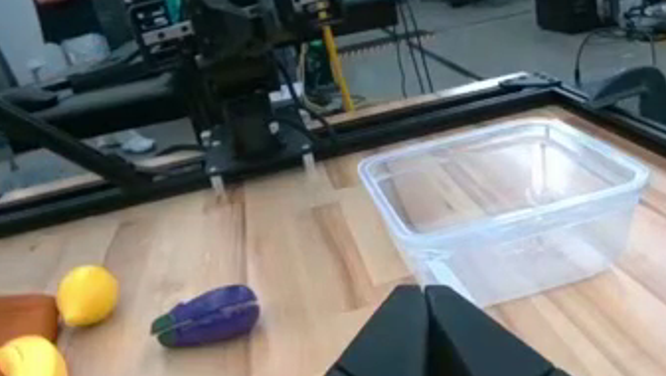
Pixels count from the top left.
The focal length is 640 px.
(1) Which is nearer to the camera, would you say: point column 550, row 214 or point column 514, row 137?
Solution: point column 550, row 214
(2) Which one's nearer, point column 253, row 34 or point column 329, row 361?
Solution: point column 329, row 361
(3) Of point column 176, row 101 and point column 246, row 367, which one is farther from the camera?
Solution: point column 176, row 101
